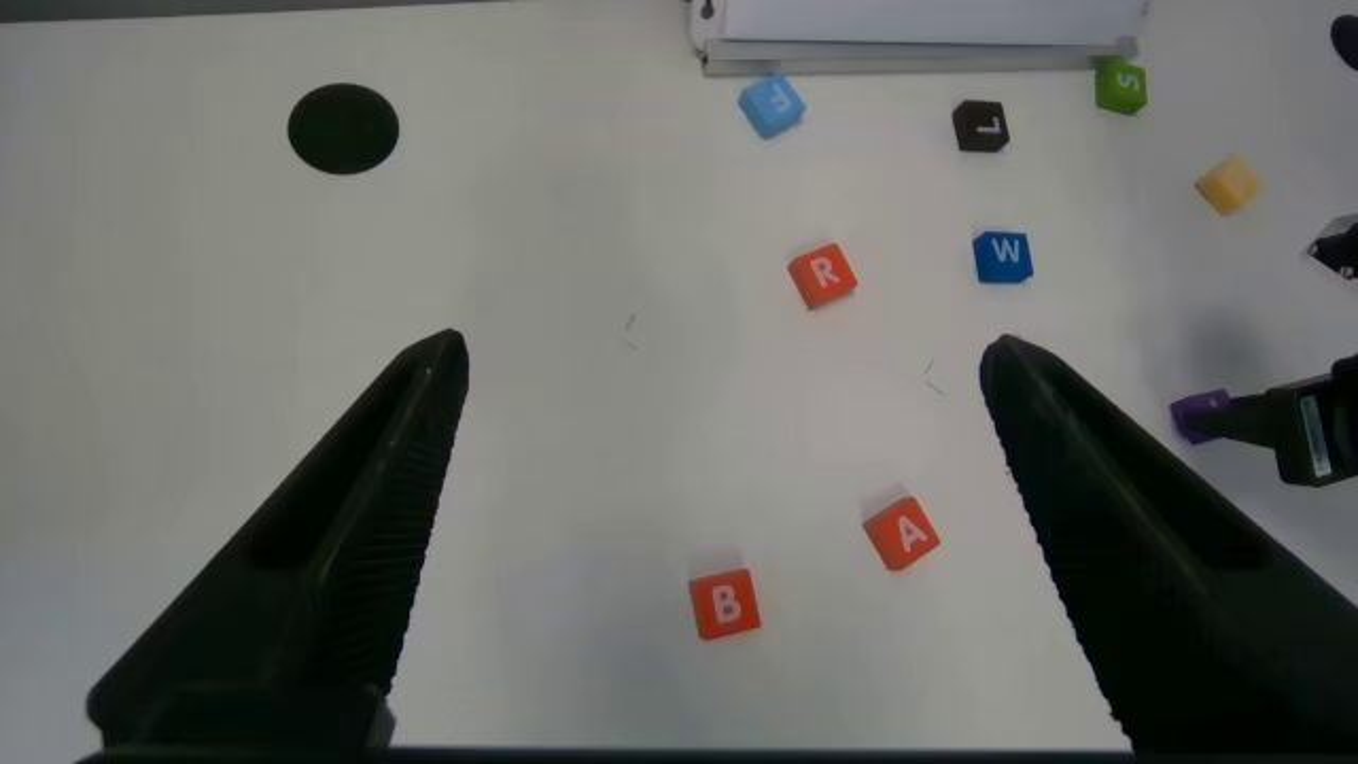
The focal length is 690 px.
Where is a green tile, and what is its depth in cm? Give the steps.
Pixel: (1119, 83)
Edge pixels: (1121, 60), (1121, 113)
Span in pixels = 113 - 60 = 53 px
Physical span: about 3.7 cm
Depth = focal length * physical span / span in pixels = 690 * 3.7 / 53 = 48.2 cm
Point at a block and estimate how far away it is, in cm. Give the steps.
Pixel: (724, 593)
Edge pixels: (718, 573), (732, 633)
Span in pixels = sqrt((732 - 718)^2 + (633 - 573)^2) = 62 px
Physical span: about 3.0 cm
Depth = focal length * physical span / span in pixels = 690 * 3.0 / 62 = 33.4 cm
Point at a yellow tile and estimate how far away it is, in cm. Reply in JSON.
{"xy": [1227, 183], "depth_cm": 48.3}
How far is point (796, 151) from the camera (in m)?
0.436
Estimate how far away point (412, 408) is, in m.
0.091
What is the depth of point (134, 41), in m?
0.373
